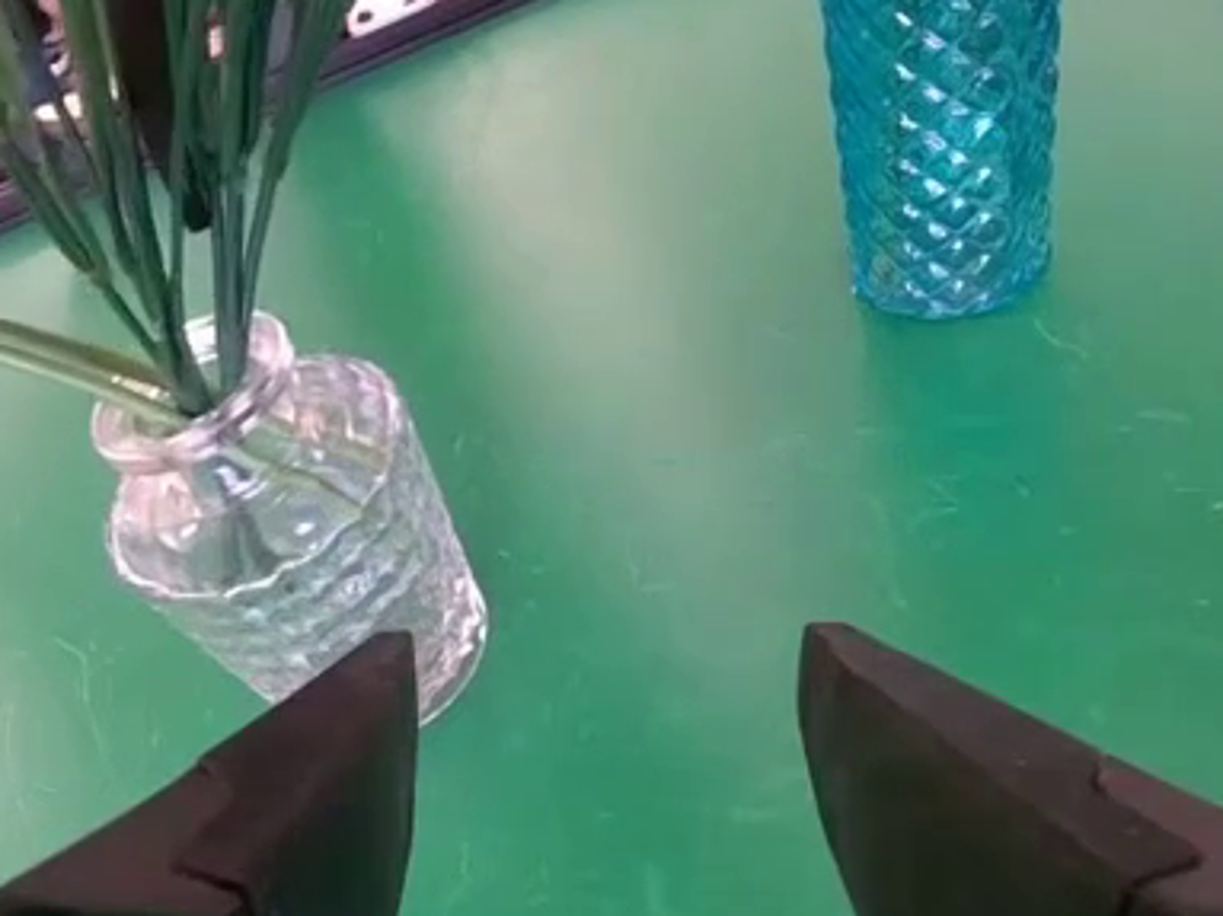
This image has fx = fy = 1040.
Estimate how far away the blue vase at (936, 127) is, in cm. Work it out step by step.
Real size ≈ 5.0 cm
Endpoints: (838, 127), (1052, 127)
Size in pixels = 1052 − 838 = 214 px
Distance from the camera = focal length × real size ÷ size in pixels = 1040 × 5.0 ÷ 214 = 24.3 cm
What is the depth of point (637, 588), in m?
0.264
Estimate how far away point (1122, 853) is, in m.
0.060
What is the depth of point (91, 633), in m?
0.323
